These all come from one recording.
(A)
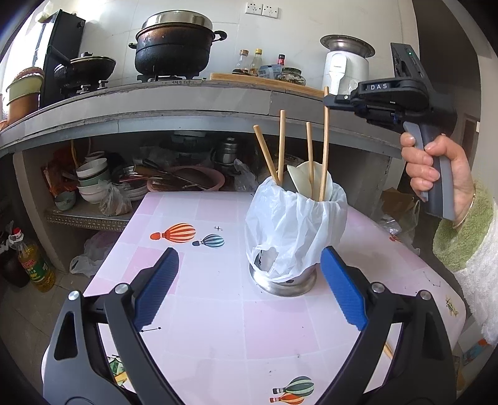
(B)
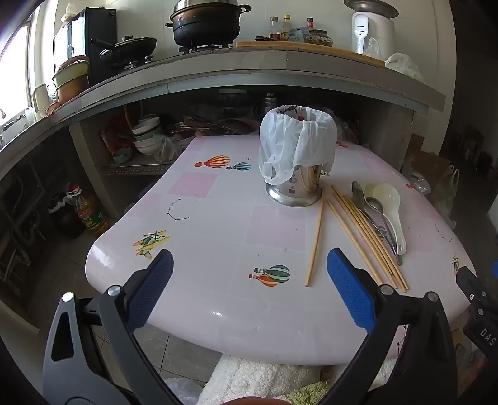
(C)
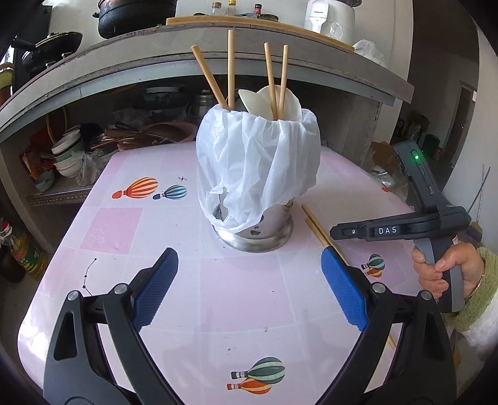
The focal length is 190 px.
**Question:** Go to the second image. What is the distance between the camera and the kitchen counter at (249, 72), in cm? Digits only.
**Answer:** 43.4

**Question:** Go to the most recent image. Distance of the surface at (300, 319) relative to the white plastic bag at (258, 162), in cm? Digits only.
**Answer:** 16.8

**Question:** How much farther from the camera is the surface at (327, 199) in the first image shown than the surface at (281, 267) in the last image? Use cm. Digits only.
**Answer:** 3.7

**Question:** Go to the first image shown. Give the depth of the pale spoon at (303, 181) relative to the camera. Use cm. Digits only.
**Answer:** 24.7

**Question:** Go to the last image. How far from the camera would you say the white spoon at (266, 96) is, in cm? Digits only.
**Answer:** 20.5

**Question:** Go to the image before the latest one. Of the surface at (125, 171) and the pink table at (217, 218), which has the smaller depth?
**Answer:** pink table at (217, 218)

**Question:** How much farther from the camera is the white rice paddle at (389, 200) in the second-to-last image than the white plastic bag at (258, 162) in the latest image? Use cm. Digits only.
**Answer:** 18.0

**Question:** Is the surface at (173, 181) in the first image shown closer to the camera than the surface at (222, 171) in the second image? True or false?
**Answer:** False

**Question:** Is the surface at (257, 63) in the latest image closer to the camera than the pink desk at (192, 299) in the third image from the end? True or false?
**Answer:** False

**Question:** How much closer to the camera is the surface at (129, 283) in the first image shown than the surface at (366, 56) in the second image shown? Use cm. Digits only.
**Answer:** 11.9

